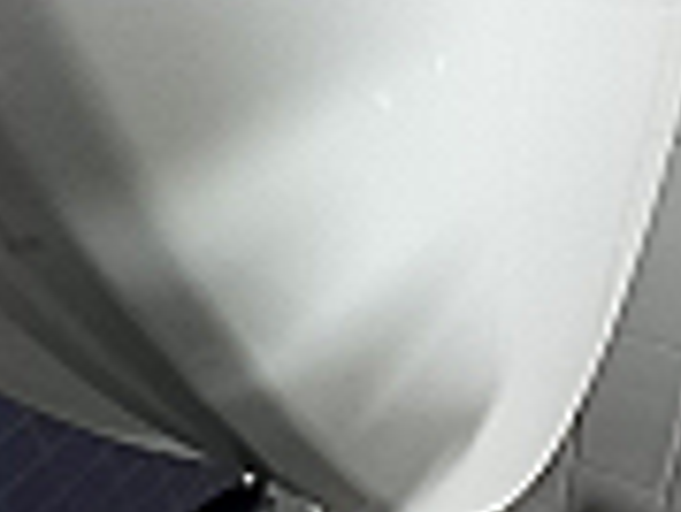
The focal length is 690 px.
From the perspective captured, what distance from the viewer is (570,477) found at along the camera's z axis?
60.7cm

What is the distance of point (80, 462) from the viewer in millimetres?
683

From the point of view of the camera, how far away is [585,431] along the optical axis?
1.868 ft

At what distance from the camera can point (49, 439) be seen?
64.6cm

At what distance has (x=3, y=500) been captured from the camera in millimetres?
618

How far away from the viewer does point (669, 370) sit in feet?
1.61

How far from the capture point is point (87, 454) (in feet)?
2.26
